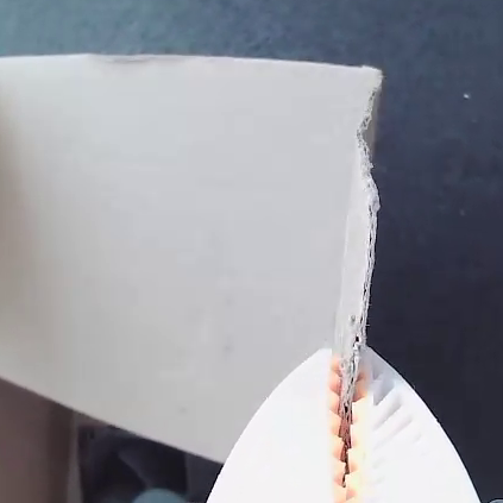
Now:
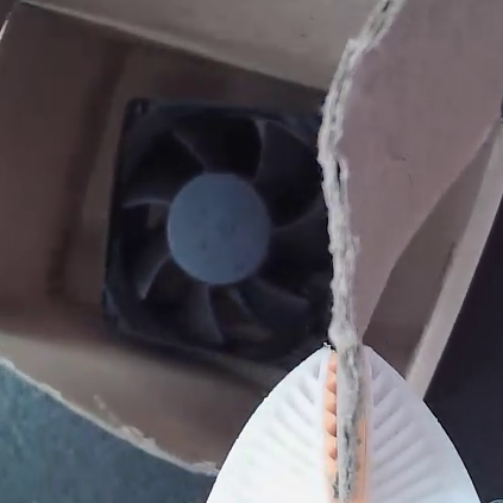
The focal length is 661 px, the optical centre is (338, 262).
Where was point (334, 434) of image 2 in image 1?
moved
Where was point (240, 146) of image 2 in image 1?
[172, 468]
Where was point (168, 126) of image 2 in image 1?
[114, 450]
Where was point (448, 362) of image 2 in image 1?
out of view
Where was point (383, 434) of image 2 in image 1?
moved
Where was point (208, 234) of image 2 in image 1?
out of view
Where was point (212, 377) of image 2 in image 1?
out of view
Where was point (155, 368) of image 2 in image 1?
out of view
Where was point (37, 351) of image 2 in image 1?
out of view
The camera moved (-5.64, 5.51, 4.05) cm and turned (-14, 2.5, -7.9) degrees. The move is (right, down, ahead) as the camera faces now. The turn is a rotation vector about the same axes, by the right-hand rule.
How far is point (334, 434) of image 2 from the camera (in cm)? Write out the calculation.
In image 1: it moved, so can't triangulate
Estimated depth ≈ 12.0 cm
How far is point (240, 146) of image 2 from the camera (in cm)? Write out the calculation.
In image 1: (172, 468)
Lens distortion: too large to triangulate
Estimated depth ≈ 23.9 cm
